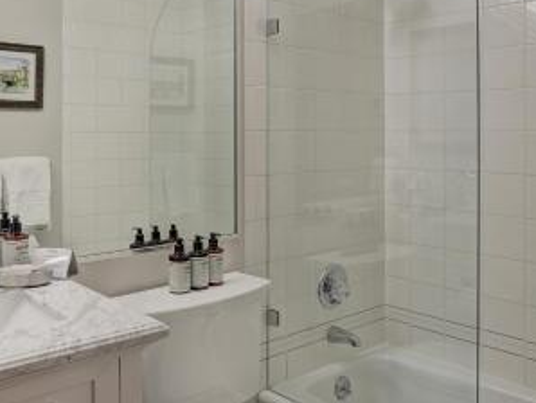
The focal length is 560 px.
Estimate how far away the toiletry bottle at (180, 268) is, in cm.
166.4
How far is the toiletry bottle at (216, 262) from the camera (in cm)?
174.4
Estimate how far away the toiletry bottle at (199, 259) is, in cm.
169.7
